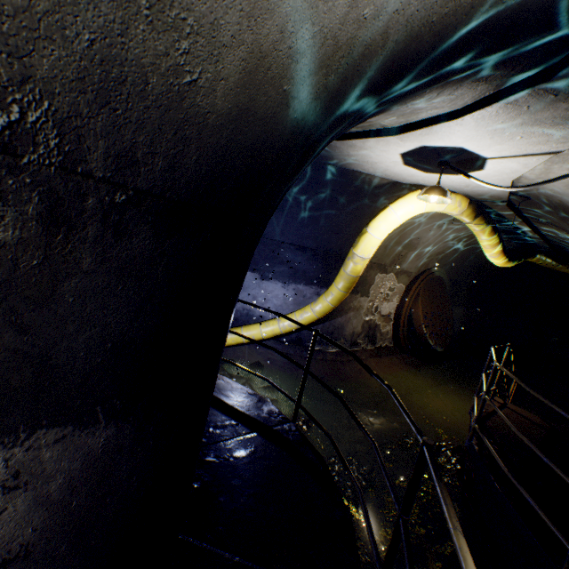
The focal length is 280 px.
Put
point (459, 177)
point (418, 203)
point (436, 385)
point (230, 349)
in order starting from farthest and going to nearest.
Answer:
1. point (436, 385)
2. point (230, 349)
3. point (418, 203)
4. point (459, 177)

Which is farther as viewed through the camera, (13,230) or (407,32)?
(407,32)

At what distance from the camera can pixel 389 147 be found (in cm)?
380

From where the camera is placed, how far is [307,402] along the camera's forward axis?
20.1 feet

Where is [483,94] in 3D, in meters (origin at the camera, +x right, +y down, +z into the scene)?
(1.75, -1.67, 2.50)

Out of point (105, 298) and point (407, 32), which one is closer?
point (105, 298)

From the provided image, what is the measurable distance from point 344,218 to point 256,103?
572 cm

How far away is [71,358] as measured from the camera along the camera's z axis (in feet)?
3.33

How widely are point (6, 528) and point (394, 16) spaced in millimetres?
2440

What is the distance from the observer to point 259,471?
276cm

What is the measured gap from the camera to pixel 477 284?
1189 cm

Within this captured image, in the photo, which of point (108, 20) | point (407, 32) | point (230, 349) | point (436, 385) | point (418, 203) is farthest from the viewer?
point (436, 385)

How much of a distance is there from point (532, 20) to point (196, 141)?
207 centimetres

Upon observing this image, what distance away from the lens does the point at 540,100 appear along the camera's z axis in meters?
2.28

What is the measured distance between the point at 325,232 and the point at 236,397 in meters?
4.33

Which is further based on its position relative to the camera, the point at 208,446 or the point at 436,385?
the point at 436,385

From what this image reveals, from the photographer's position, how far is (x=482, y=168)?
3.79 metres

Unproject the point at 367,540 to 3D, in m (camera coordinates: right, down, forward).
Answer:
(0.98, 3.04, 3.37)

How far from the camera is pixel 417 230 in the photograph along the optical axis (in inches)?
285

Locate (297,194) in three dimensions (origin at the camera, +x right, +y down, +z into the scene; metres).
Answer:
(0.28, -1.99, 6.29)

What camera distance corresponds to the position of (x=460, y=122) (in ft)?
9.32

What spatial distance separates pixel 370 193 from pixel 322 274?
87.8 inches

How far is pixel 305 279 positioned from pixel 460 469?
15.4 feet
